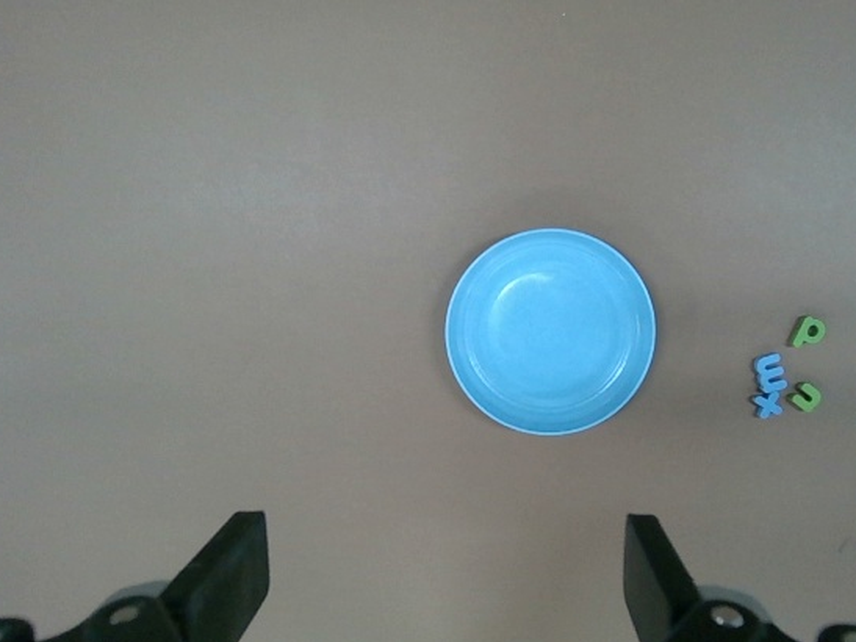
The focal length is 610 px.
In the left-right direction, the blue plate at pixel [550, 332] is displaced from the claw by 3 in to the right.
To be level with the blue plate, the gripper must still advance 17 in.
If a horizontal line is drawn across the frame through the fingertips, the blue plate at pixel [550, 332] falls above it.
